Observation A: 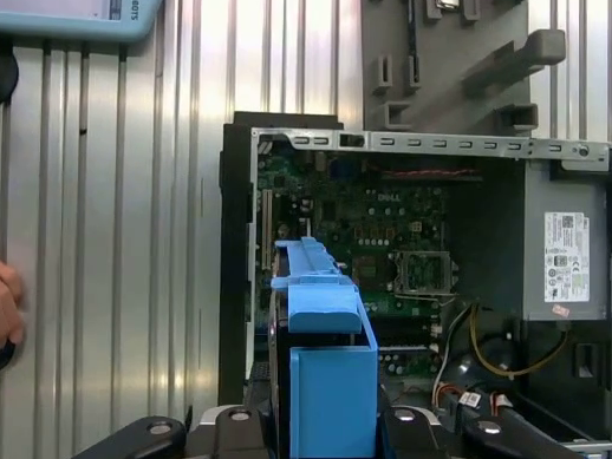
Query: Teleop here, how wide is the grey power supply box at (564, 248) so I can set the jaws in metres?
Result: The grey power supply box at (564, 248) is roughly 0.150m across.
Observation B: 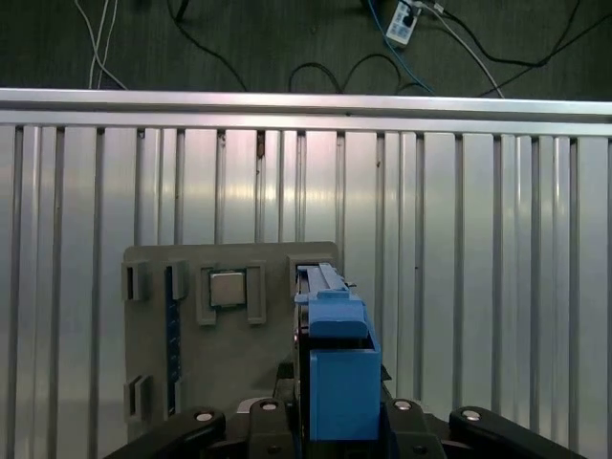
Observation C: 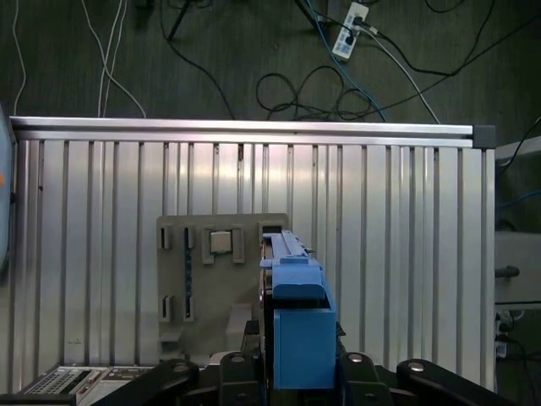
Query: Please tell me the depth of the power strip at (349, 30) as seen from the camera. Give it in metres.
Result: In this image, the depth of the power strip at (349, 30) is roughly 1.374m.
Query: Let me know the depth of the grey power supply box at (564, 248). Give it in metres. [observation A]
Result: The grey power supply box at (564, 248) has a depth from the camera of 0.403m.
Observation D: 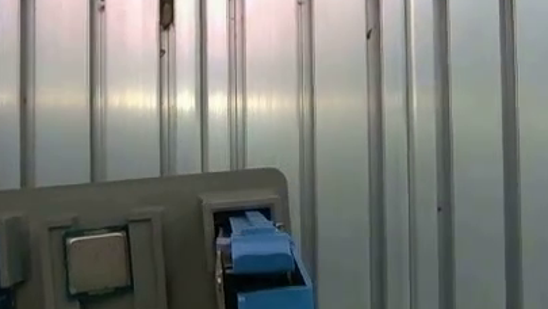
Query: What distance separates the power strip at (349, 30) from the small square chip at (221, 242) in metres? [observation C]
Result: The straight-line distance between the power strip at (349, 30) and the small square chip at (221, 242) is 1.229m.
